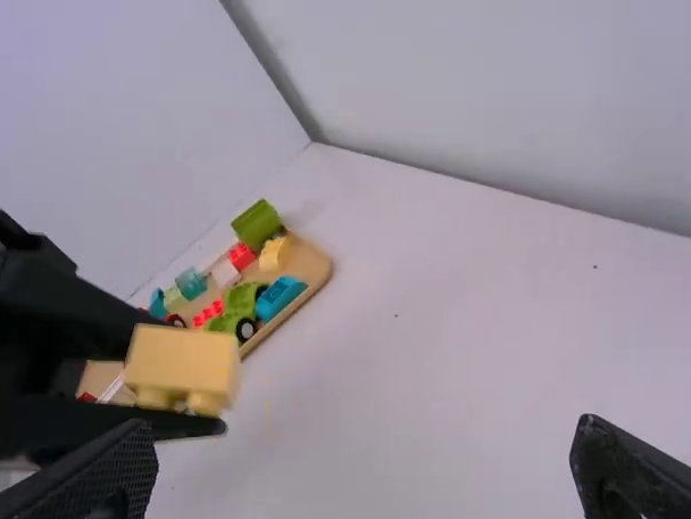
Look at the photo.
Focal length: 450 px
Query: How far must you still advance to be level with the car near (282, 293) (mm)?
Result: 380 millimetres
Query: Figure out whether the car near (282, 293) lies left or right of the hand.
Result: Left
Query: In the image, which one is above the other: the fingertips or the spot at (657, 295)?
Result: The spot at (657, 295)
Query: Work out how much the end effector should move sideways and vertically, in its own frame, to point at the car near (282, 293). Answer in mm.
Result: 89 millimetres left and 164 millimetres down
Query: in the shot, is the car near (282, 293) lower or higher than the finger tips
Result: Higher
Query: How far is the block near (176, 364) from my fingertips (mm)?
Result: 77 millimetres
